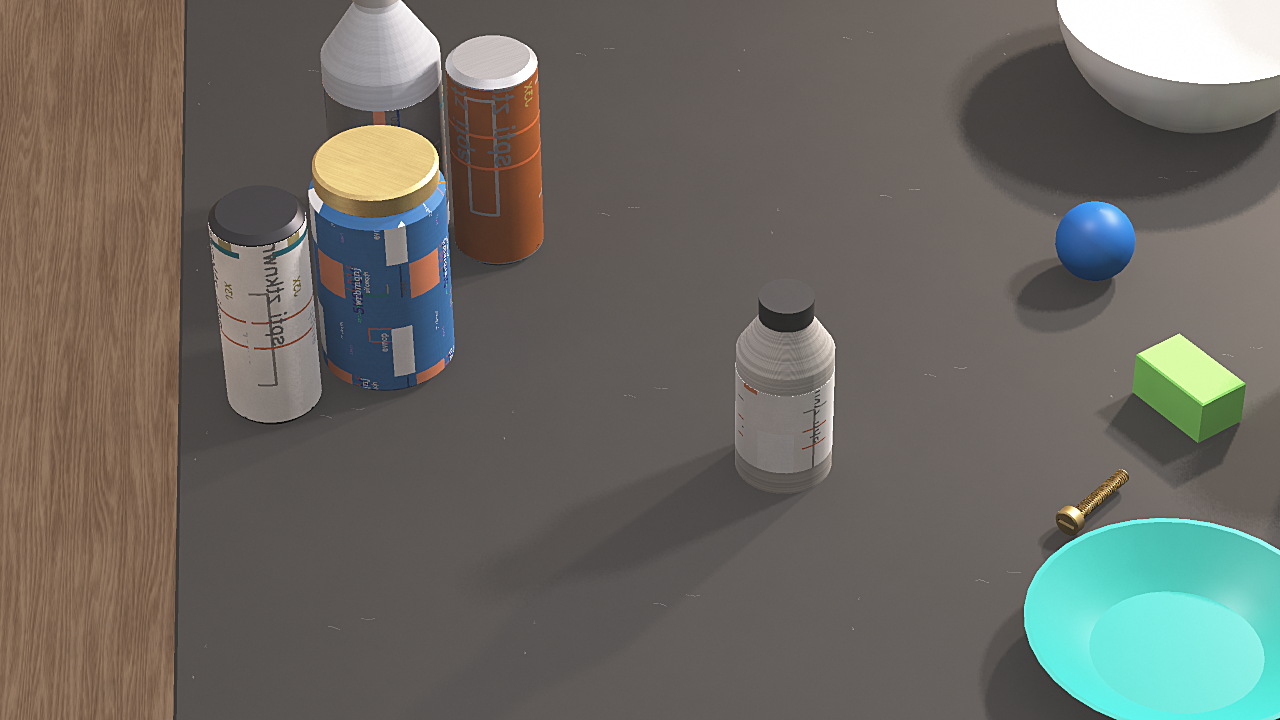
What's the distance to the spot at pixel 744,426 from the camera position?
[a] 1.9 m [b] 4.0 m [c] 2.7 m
a
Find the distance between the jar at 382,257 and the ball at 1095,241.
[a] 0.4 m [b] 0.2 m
a
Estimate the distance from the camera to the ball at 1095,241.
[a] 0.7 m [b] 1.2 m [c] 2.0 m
c
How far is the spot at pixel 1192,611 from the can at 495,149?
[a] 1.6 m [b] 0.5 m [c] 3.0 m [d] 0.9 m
b
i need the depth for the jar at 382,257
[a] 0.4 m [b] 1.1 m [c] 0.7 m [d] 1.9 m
d
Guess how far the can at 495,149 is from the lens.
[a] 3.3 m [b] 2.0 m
b
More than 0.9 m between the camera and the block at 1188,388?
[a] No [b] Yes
b
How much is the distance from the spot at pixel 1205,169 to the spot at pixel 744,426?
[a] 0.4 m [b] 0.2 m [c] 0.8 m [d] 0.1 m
a
